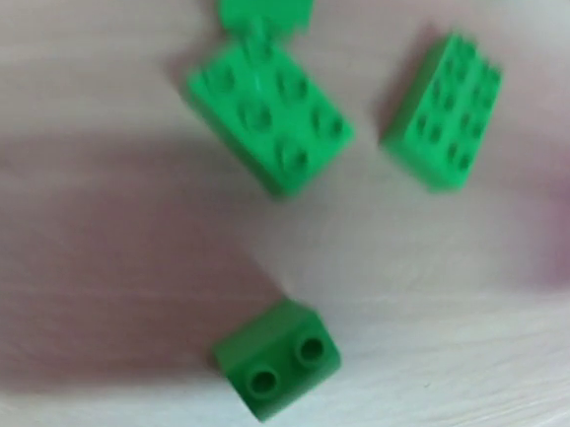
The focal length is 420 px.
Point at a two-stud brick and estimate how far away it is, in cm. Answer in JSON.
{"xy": [276, 358], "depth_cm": 11.2}
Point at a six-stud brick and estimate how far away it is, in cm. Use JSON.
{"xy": [268, 115], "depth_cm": 11.6}
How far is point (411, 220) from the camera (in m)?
0.15
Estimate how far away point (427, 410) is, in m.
0.16
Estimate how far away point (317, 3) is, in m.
0.14
